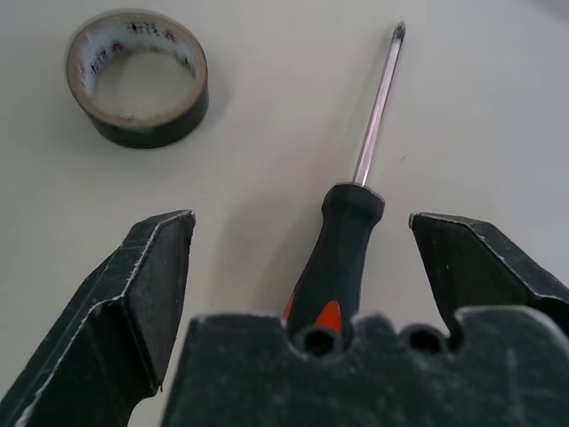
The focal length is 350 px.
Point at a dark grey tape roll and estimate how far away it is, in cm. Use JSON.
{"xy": [117, 33], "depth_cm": 14.4}
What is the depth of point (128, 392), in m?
0.063
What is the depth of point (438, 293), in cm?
8.9
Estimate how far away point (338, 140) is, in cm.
16.6
